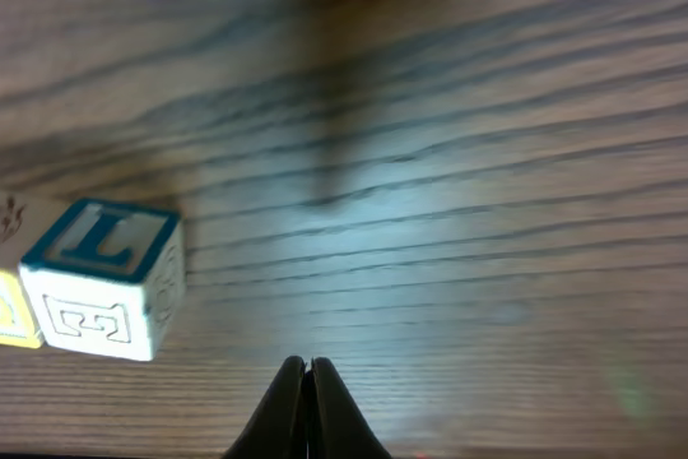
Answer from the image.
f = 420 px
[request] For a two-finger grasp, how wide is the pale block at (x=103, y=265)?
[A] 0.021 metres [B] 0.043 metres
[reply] B
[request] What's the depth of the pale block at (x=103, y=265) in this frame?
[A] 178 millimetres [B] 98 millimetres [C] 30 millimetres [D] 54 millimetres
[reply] B
